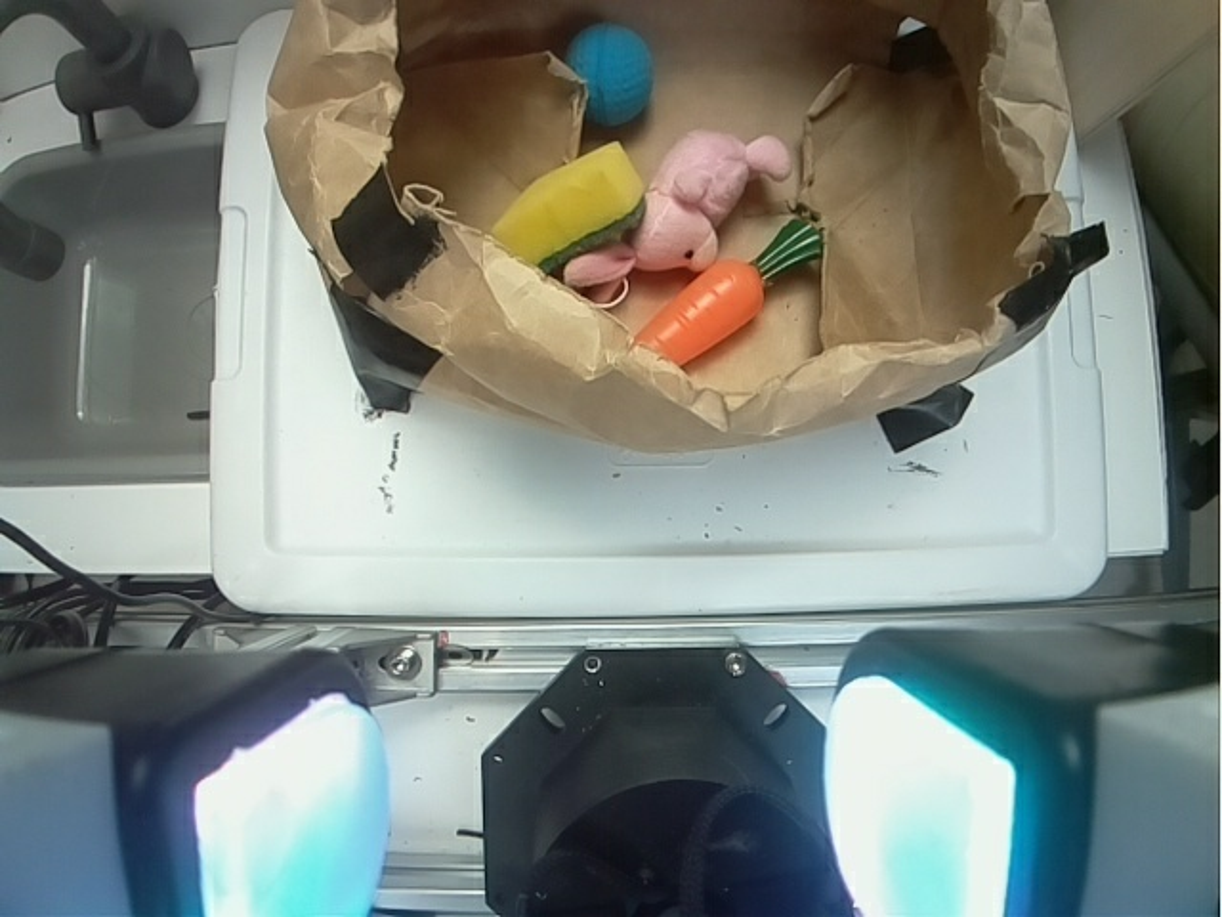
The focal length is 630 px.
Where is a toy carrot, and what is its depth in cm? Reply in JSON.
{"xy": [711, 306], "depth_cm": 26.3}
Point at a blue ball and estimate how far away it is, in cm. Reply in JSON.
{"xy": [611, 73], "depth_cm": 25.4}
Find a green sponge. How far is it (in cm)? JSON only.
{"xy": [569, 207], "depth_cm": 24.0}
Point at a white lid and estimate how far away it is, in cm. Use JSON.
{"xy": [650, 516], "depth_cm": 27.5}
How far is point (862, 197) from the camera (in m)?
0.281
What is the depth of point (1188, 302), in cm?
27.0
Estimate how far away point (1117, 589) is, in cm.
26.8
